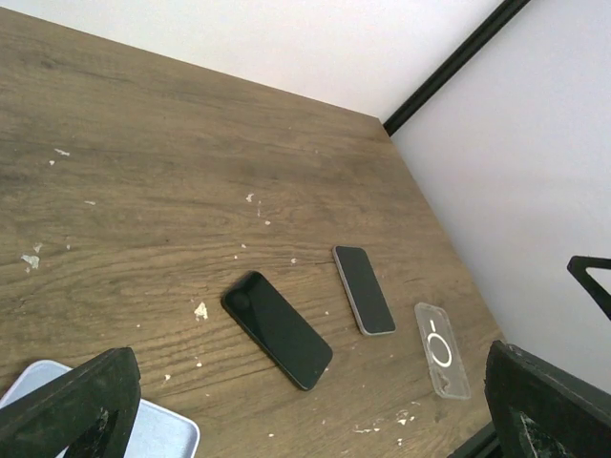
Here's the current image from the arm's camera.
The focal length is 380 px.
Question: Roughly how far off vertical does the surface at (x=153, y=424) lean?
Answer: 88 degrees

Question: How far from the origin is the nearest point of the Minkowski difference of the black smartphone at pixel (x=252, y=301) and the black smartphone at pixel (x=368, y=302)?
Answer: 77 mm

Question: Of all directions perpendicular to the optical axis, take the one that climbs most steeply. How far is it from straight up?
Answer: 40 degrees

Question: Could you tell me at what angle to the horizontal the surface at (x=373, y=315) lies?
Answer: 0 degrees

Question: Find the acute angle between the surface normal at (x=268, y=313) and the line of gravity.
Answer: 0 degrees

